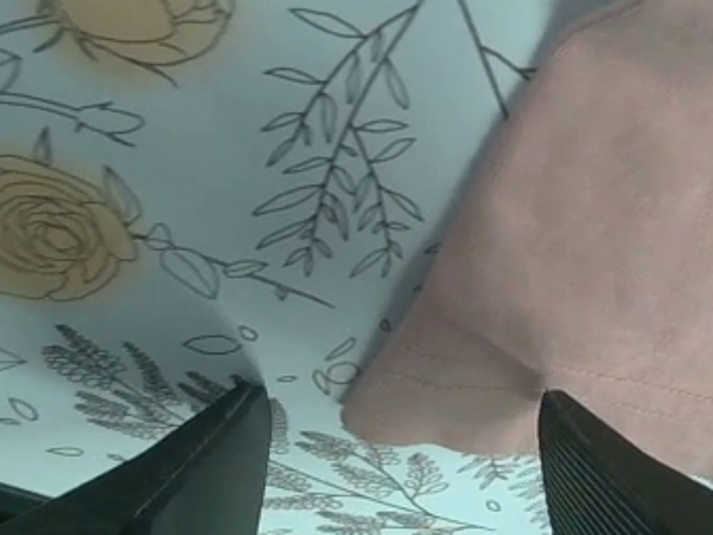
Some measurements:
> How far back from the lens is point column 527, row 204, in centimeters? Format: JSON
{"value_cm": 12}
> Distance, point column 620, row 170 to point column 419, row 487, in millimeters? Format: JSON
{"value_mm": 88}
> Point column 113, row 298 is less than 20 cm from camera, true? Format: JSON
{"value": true}
